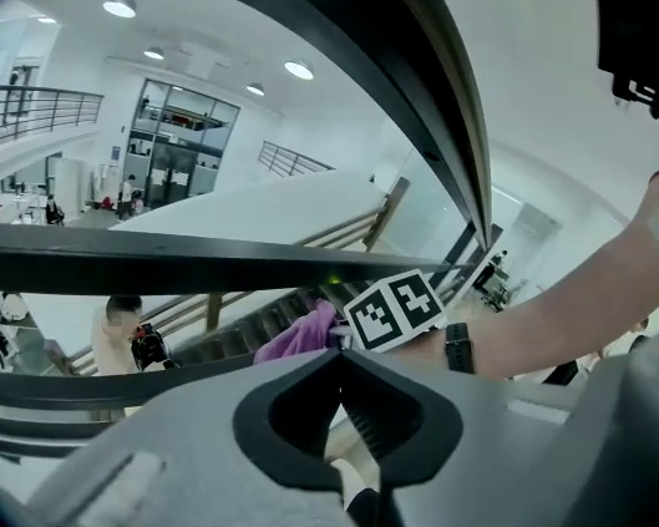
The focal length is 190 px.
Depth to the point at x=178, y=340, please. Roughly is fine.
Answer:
1.8 m
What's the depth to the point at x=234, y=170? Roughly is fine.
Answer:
5.9 m
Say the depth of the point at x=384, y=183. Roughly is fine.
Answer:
3.9 m
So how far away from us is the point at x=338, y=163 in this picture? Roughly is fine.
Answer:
3.5 m
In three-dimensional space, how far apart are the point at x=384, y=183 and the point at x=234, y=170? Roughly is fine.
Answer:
5.3 m
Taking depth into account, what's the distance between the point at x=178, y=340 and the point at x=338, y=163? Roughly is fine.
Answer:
3.9 m
